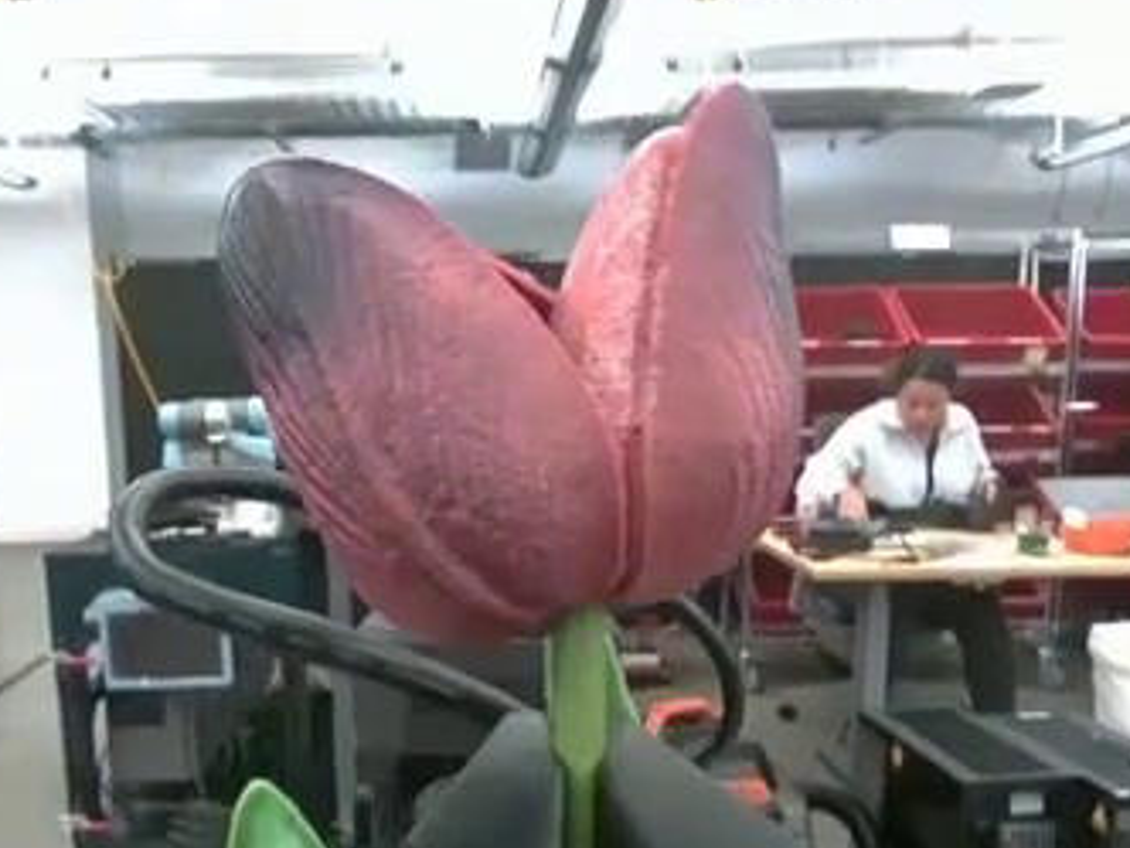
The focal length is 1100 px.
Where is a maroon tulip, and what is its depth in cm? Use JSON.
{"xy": [539, 441], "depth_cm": 8.9}
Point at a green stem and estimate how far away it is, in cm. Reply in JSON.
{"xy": [583, 676], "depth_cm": 9.6}
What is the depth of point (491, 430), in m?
0.089
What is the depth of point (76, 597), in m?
2.554
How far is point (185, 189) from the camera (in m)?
4.993
